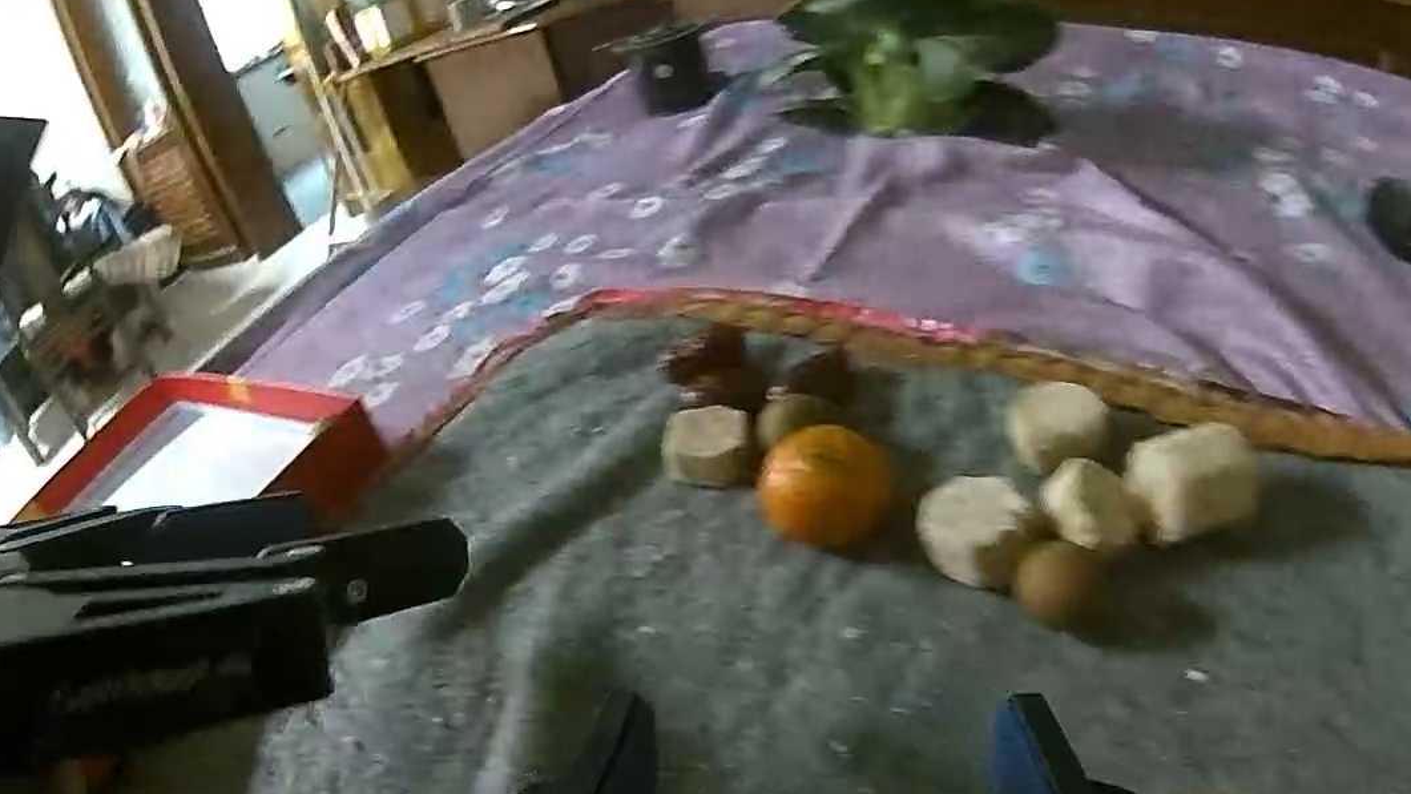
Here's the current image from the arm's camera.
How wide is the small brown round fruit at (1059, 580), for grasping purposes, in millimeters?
approximately 20 millimeters

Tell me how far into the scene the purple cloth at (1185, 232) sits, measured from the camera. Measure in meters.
approximately 0.284 meters

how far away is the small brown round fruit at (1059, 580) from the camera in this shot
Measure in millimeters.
approximately 188 millimeters

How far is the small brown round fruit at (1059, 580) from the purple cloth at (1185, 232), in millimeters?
approximately 180 millimeters

